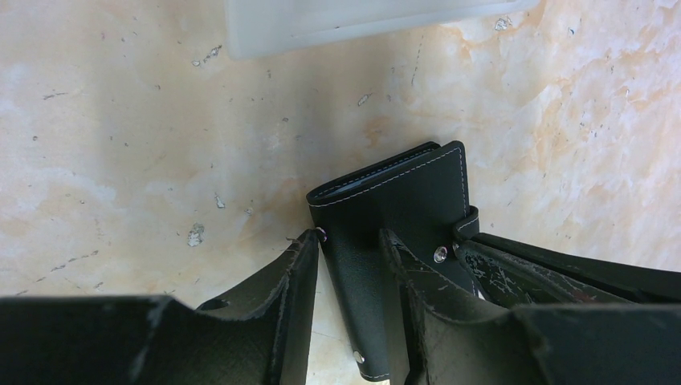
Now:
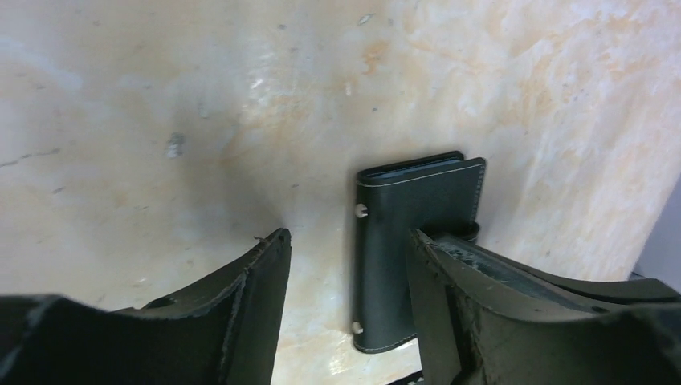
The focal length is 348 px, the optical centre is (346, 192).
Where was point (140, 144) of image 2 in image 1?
[166, 238]
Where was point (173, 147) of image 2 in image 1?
[195, 236]
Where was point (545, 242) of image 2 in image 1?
hidden
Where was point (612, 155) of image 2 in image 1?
[649, 183]
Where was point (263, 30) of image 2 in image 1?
[269, 125]
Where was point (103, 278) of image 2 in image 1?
hidden
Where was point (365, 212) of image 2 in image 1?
moved
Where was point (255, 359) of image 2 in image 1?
on the gripper
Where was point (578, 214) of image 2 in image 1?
[618, 247]
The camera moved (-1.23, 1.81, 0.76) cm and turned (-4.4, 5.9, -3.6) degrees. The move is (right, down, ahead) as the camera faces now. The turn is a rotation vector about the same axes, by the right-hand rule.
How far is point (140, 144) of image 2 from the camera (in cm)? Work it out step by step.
Match in image 1: (166, 238)
Lens distortion: small
Without the rotation = (166, 238) rotated by (4.4, -5.9, 3.6) degrees = (117, 200)
Parallax in y = 200 − 144 = 56 px
Pixels from centre = 200 − 192 = 8 px
Depth = (focal length × move down − pixels from centre × move ahead) ÷ parallax = (348 × 1.81 − 8 × 0.76) ÷ 56 = (629.88 − 6.08) ÷ 56 = 623.8 ÷ 56 = 11.1 cm
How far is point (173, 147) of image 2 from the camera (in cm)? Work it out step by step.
Match in image 1: (195, 236)
Lens distortion: small
Without the rotation = (195, 236) rotated by (4.4, -5.9, 3.6) degrees = (150, 200)
Parallax in y = 200 − 147 = 53 px
Pixels from centre = 200 − 192 = 8 px
Depth = (focal length × move down − pixels from centre × move ahead) ÷ parallax = (348 × 1.81 − 8 × 0.76) ÷ 53 = (629.88 − 6.08) ÷ 53 = 623.8 ÷ 53 = 11.8 cm
